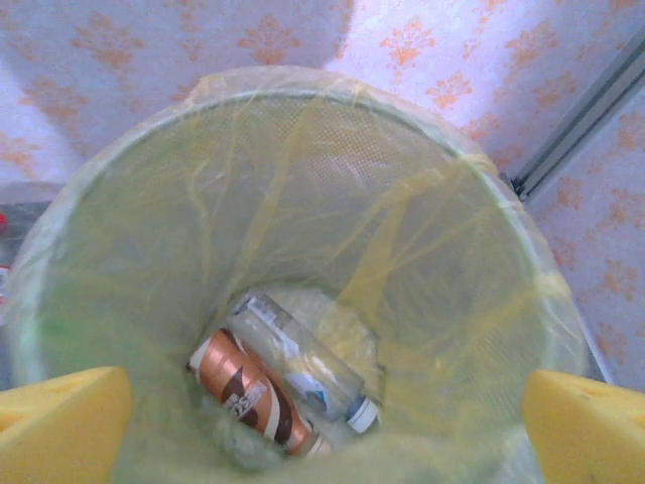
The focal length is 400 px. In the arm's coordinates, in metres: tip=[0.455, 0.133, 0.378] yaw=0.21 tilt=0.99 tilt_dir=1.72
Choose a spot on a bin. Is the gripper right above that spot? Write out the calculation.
Bin: pixel (460, 252)
Where the gripper would land: (296, 450)
Error right in the image ≈ 0.104 m
Error up in the image ≈ 0.113 m
Image right, in the arm's axes = (cos(yaw), sin(yaw)) = (cos(0.21), sin(0.21)) = (0.978, 0.208)
Image up, in the arm's axes = (-sin(yaw), cos(yaw)) = (-0.208, 0.978)
Move = error right × image right + error up × image up = 0.104 × (0.978, 0.208) + 0.113 × (-0.208, 0.978) = (0.078, 0.132) m
New position = tip + move = (0.455, 0.133) + (0.078, 0.132) = (0.533, 0.265) m
Distance to move = √(0.078² + 0.132²) = 0.153 m
Lined up (within 0.02 m)? 0.153 ≥ 0.02, so no
